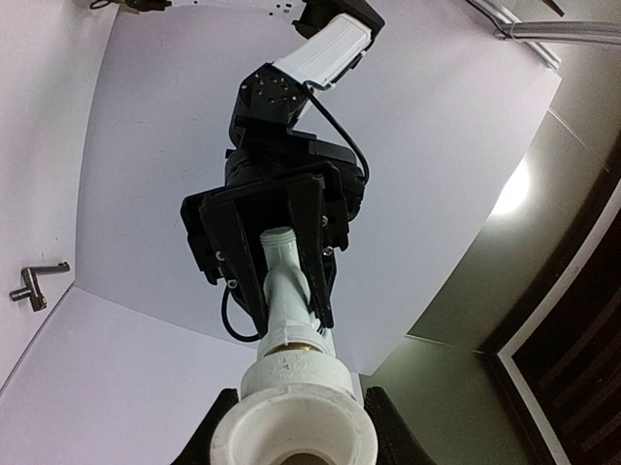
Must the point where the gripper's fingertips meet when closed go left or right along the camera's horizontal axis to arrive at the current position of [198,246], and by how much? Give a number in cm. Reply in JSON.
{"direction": "left", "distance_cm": 6.7}

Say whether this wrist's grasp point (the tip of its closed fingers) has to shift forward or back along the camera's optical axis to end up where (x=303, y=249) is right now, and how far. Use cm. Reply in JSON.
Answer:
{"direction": "forward", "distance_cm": 6.5}

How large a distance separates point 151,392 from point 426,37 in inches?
39.28

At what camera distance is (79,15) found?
380mm

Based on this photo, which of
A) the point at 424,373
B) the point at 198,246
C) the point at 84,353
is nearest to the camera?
the point at 198,246

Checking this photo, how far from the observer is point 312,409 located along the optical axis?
0.068 metres

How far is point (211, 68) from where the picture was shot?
22.90 inches

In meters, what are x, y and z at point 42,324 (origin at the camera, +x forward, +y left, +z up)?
(0.613, 0.626, -0.218)

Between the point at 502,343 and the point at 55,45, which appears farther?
the point at 502,343

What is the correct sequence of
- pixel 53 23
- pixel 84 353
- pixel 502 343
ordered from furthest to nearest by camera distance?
pixel 502 343, pixel 84 353, pixel 53 23

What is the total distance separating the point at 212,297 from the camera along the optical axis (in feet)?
2.806

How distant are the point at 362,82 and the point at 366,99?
0.115 feet

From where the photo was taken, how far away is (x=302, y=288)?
15.2cm

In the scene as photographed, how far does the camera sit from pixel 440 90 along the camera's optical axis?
622mm

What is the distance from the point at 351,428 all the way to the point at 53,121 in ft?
2.117

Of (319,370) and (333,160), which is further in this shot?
(333,160)

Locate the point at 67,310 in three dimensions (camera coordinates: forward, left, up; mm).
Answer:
(738, 641, -210)

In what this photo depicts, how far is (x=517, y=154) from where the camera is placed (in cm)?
69.9

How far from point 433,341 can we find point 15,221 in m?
1.696

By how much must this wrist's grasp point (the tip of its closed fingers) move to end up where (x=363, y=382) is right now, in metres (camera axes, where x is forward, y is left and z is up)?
(1.033, -0.217, -0.493)

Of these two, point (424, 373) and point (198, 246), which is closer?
point (198, 246)

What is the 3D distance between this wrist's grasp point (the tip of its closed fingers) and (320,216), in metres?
0.099

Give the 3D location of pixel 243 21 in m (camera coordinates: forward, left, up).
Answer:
(0.541, 0.114, 0.401)

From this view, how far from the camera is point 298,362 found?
0.088m

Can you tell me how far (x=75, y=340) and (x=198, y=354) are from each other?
34.0 cm

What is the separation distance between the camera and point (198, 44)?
55.5 cm

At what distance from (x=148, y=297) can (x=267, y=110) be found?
750mm
